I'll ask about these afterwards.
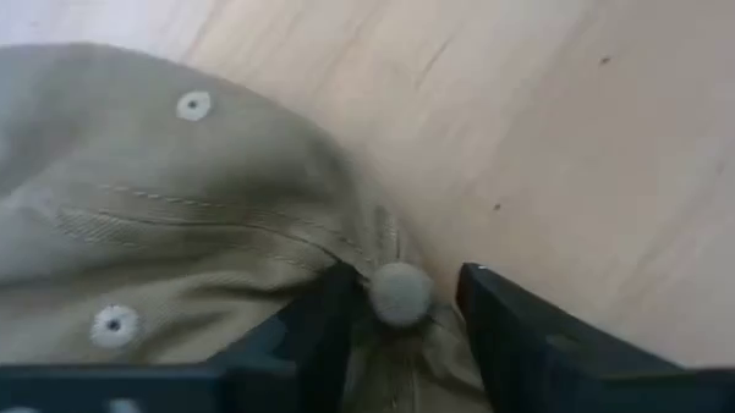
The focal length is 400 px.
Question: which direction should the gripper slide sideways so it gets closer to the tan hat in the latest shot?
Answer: left

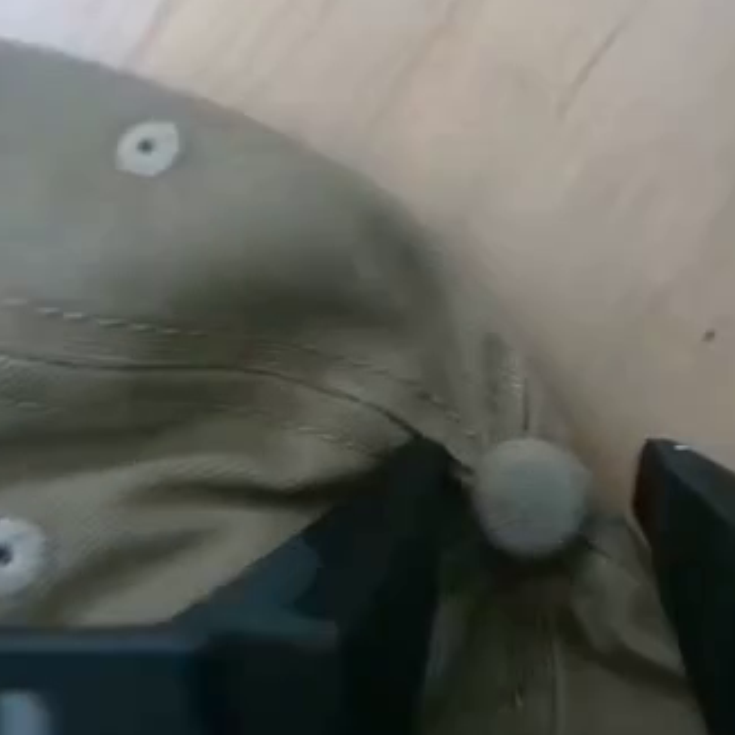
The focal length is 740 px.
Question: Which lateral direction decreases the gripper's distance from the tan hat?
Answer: left

